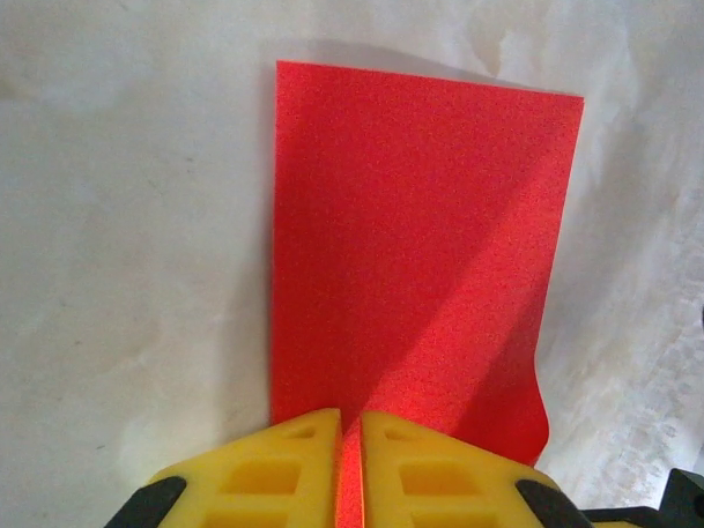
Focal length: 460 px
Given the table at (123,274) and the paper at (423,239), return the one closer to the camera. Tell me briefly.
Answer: The table, it seems.
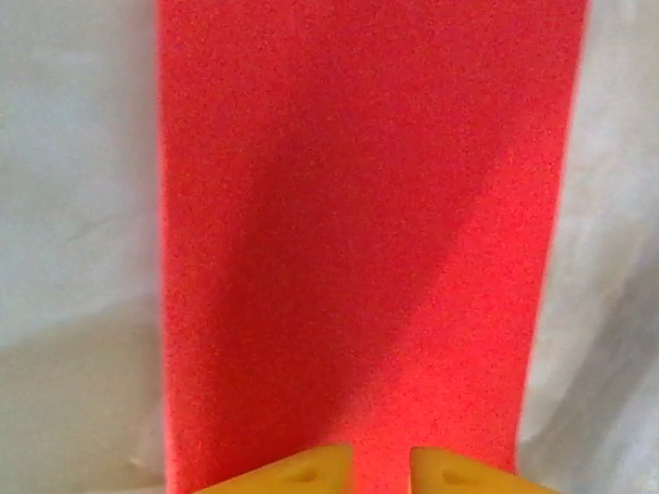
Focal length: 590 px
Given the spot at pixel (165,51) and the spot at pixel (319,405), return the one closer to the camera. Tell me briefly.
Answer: The spot at pixel (165,51), it seems.
